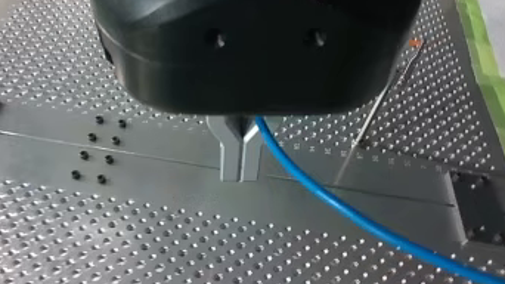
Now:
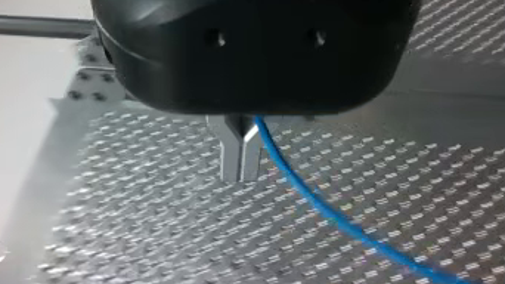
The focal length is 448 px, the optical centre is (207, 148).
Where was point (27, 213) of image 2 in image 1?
out of view
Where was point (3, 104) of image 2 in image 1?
out of view
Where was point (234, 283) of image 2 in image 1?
out of view
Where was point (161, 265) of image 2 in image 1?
out of view
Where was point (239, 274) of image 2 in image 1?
out of view
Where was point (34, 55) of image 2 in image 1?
out of view
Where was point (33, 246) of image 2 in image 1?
out of view
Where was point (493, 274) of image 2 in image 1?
out of view
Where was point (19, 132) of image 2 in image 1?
out of view
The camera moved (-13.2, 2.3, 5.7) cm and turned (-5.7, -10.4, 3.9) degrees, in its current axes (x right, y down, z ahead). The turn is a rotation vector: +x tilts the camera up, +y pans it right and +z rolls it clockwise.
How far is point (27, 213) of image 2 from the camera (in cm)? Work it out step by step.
Match in image 1: out of view, so can't triangulate
Depth ≈ 45.0 cm
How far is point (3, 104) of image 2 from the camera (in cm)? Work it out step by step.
Match in image 1: out of view, so can't triangulate
Depth ≈ 55.1 cm
